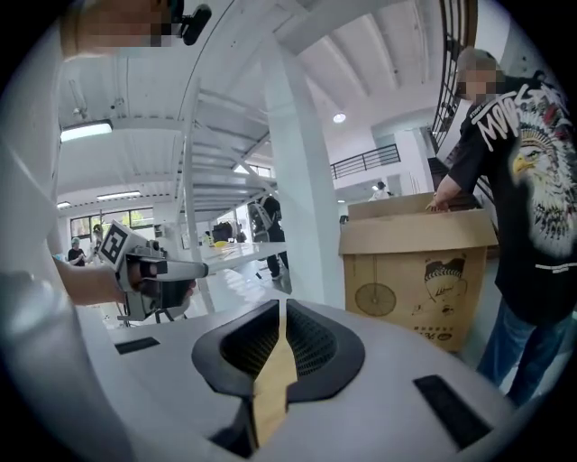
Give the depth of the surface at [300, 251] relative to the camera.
The surface at [300, 251] sits about 668 mm away.

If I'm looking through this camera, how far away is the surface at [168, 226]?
It's about 3698 mm away.

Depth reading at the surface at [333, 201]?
I'd say 723 mm.

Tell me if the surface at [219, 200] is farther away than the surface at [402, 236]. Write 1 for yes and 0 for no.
1

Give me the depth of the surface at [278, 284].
Approximately 2009 mm.

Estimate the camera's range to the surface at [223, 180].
Estimated at 676 mm.

